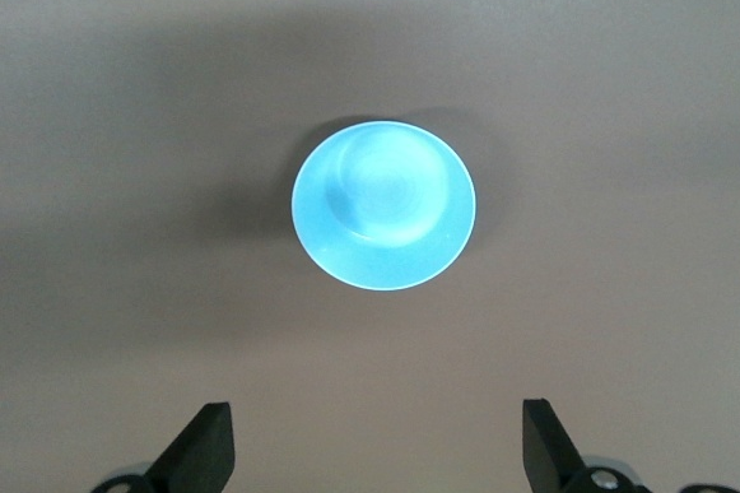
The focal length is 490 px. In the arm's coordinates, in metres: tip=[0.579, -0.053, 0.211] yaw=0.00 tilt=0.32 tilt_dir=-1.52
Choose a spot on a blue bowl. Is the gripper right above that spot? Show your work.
Blue bowl: at (384, 196)
Spot straight below the gripper: (386, 186)
Gap right in the picture ≈ -0.002 m
Gap up in the picture ≈ -0.009 m
Picture right, in the arm's axes = (cos(yaw), sin(yaw)) = (cos(0.00), sin(0.00)) = (1.000, 0.000)
Picture up, in the arm's axes = (-sin(yaw), cos(yaw)) = (0.000, 1.000)
Move = gap right * picture right + gap up * picture up = -0.002 * (1.000, 0.000) + (-0.009) * (0.000, 1.000) = (-0.002, -0.009) m
Target = tip + move = (0.579, -0.053) + (-0.002, -0.009) = (0.577, -0.062) m
Distance to move = sqrt((-0.002)^2 + (-0.009)^2) = 0.009 m
Lined up (within 0.02 m)? 0.009 < 0.02, so yes
